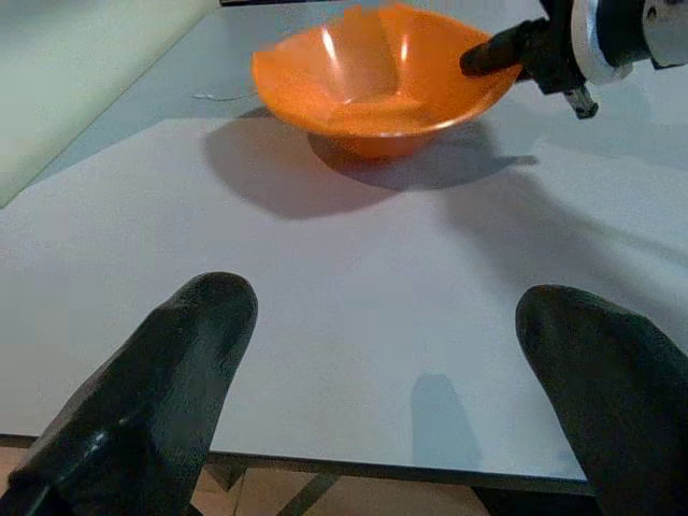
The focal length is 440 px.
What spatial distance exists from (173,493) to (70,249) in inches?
11.71

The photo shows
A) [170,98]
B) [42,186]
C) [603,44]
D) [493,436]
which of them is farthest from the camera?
[170,98]

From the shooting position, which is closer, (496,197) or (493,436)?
(493,436)

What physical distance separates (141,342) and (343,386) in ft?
0.518

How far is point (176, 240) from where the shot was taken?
30.6cm

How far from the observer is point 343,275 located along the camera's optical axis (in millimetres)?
267

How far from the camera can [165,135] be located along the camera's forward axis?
1.356 ft

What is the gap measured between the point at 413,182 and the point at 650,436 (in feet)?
0.910

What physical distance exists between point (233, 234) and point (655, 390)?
0.901 ft

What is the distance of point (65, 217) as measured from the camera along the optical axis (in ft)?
1.102

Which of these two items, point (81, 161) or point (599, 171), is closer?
point (599, 171)

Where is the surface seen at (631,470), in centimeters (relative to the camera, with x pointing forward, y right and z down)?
(6.5, 4.2, 3.2)

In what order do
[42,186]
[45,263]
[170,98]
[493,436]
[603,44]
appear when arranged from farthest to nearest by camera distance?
1. [170,98]
2. [42,186]
3. [45,263]
4. [603,44]
5. [493,436]

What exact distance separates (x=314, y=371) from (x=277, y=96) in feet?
0.737

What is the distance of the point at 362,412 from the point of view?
0.674ft

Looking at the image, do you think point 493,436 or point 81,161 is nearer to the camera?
point 493,436

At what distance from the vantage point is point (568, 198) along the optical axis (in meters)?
0.297

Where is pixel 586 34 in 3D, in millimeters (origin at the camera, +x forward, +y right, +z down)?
(239, 131, -123)

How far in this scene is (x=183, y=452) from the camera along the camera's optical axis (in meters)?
0.068

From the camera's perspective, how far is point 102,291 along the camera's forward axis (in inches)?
10.82

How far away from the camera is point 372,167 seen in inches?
13.53

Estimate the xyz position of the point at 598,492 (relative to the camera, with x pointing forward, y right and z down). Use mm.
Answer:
(73, 42, 40)

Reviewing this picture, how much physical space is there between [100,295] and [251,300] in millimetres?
220
